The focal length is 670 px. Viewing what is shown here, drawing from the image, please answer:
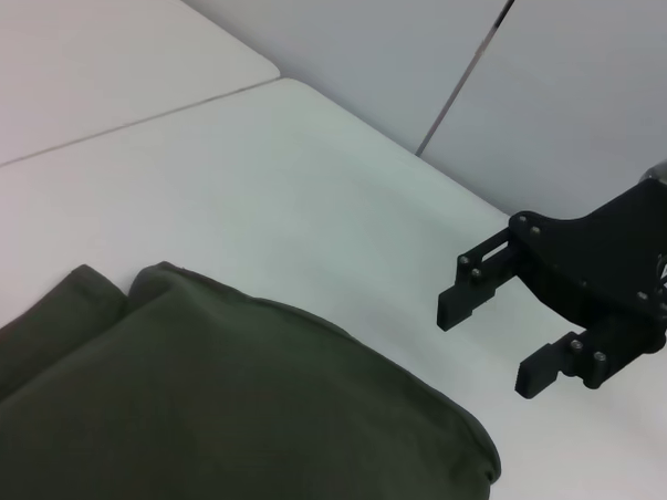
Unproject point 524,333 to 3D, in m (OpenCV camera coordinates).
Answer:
(0.162, 0.071, 0.571)

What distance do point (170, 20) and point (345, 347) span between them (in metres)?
0.523

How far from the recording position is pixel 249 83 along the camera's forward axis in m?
0.718

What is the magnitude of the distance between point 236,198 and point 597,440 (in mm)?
328

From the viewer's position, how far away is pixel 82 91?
554 millimetres

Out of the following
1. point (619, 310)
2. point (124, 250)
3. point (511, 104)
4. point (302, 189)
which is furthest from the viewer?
point (511, 104)

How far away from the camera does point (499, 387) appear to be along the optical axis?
49.4 cm

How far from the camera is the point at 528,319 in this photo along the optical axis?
0.593 meters

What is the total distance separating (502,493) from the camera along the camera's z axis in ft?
1.348

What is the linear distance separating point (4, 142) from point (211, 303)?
0.207 m

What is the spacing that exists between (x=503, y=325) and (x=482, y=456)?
8.39 inches

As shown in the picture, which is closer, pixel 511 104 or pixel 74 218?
pixel 74 218

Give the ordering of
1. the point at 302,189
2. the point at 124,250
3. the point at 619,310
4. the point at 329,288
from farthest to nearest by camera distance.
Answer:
1. the point at 302,189
2. the point at 329,288
3. the point at 124,250
4. the point at 619,310

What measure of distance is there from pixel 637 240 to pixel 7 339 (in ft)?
1.024

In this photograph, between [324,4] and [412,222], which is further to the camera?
[324,4]

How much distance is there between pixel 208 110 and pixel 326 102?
18.7cm

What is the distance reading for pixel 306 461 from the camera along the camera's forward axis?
0.983ft

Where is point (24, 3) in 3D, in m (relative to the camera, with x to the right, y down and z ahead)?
(-0.283, -0.226, 0.626)

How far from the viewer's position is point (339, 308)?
18.94 inches

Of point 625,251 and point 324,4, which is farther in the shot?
point 324,4

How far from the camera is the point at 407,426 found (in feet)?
1.157

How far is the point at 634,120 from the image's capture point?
67.1 centimetres

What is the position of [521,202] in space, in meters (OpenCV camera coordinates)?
(0.210, -0.052, 0.754)
